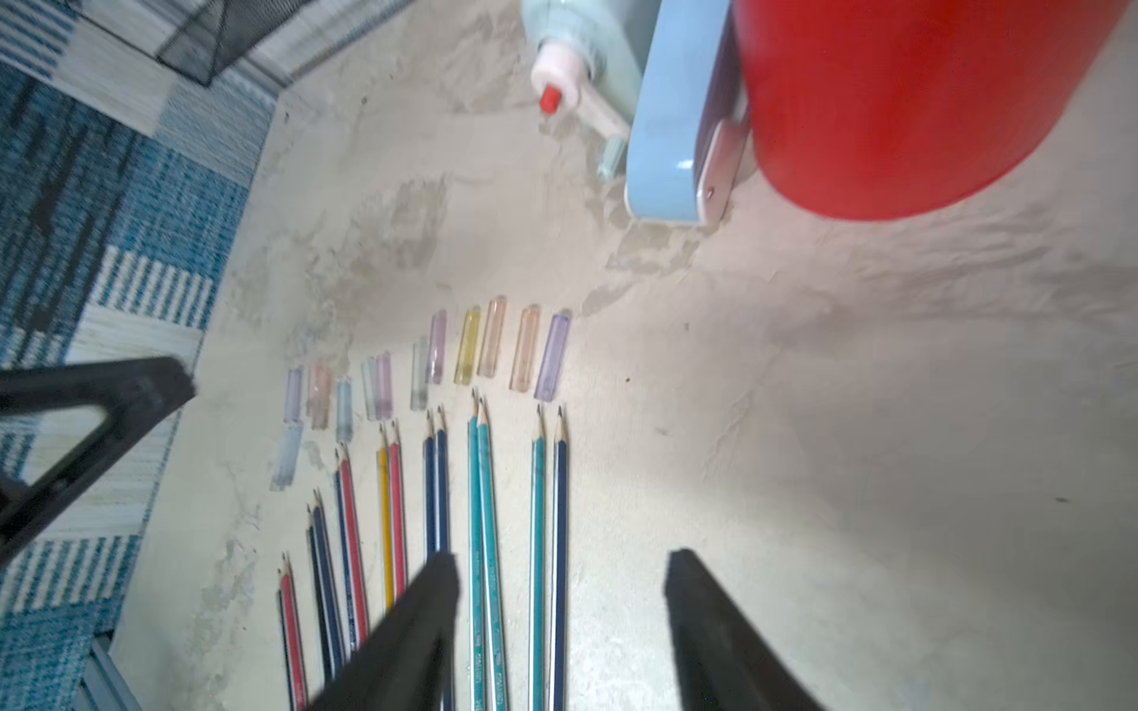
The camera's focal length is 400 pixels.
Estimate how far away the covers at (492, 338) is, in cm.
25.4
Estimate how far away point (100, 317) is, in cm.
48.4
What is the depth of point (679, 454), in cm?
19.0
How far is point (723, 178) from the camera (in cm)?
19.3
